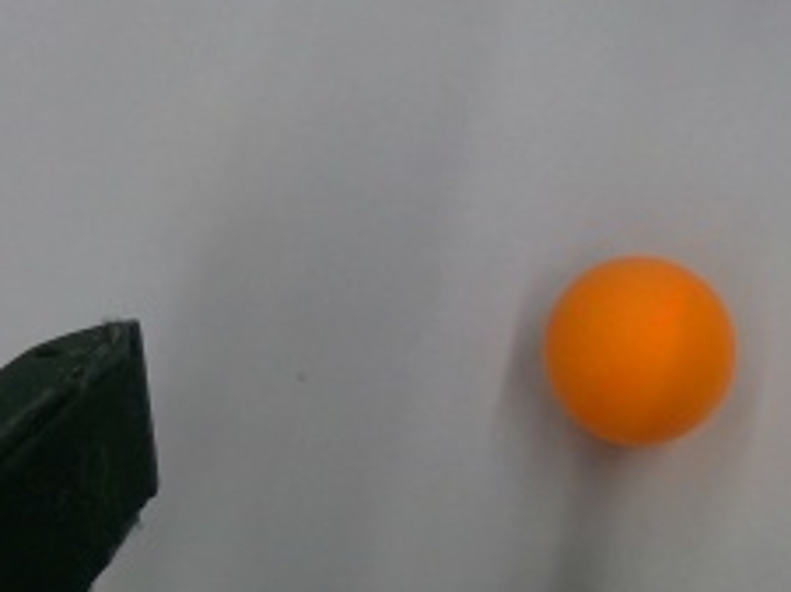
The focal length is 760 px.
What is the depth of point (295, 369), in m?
0.20
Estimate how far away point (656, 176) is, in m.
0.20
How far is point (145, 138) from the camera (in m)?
0.23
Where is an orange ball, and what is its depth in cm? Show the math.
Position in the image: (638, 355)
Opposite edges: (547, 350), (733, 350)
Size in pixels = 733 − 547 = 186 px
Real size ≈ 3.7 cm
Distance from the camera = focal length × real size ÷ size in pixels = 760 × 3.7 ÷ 186 = 15.1 cm
